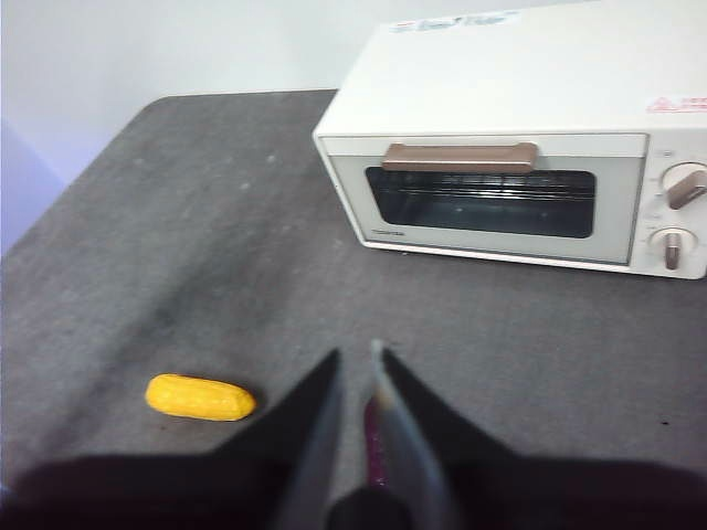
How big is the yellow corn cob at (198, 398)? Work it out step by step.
Real size ≈ 12.6 cm
Opposite edges: (146, 390), (254, 407)
Apparent size = √((254 − 146)² + (407 − 390)²) = 109 px
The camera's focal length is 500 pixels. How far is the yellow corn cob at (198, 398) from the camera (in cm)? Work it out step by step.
Distance = focal length × real size ÷ apparent size = 500 × 12.6 ÷ 109 = 57.8 cm
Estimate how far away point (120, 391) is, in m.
0.62
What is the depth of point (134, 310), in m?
0.70
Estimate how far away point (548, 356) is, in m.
0.49
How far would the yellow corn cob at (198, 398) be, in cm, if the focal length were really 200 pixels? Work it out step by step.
Distance = focal length × real size ÷ apparent size = 200 × 12.6 ÷ 109 = 23.1 cm
